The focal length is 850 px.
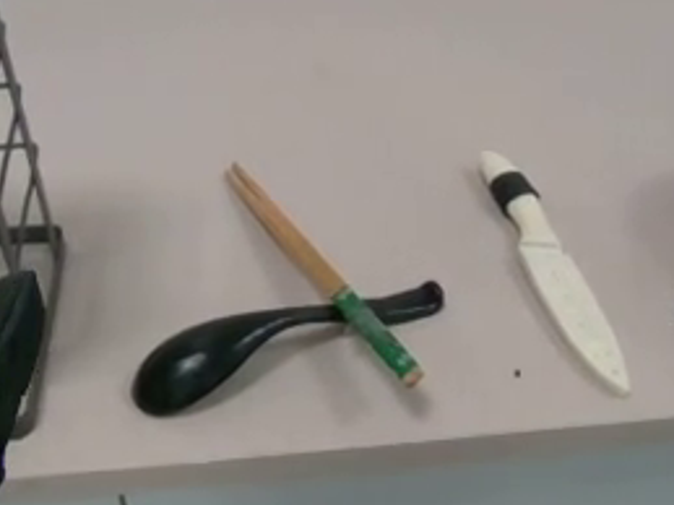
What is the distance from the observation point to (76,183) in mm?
535

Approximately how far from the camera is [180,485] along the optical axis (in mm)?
359

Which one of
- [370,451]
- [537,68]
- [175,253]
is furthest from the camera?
[537,68]

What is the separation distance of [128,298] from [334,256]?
0.115m

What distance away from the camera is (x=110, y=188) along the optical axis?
1.748 feet

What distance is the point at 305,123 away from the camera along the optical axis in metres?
0.607

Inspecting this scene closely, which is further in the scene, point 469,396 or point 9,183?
point 9,183

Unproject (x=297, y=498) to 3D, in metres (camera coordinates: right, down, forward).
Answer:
(-0.018, 0.115, 0.391)

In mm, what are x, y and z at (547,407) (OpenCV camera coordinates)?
(96, 71, 388)

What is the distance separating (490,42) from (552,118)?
0.136m

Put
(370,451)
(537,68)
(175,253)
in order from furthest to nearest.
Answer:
(537,68) → (175,253) → (370,451)

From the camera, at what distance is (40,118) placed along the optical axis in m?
0.607

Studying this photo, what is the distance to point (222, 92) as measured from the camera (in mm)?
643

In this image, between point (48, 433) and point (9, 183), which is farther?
point (9, 183)

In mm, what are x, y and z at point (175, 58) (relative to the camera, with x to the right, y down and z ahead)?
(-129, -153, 694)

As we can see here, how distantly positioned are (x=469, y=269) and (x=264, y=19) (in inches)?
15.12

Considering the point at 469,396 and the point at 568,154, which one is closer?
the point at 469,396

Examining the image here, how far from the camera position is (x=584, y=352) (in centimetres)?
41.1

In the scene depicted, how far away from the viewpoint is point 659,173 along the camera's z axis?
564 mm

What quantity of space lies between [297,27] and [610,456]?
0.475 meters

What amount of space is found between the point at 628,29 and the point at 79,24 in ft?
1.544

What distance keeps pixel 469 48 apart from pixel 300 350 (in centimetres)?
39.4

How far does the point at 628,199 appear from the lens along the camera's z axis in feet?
1.758
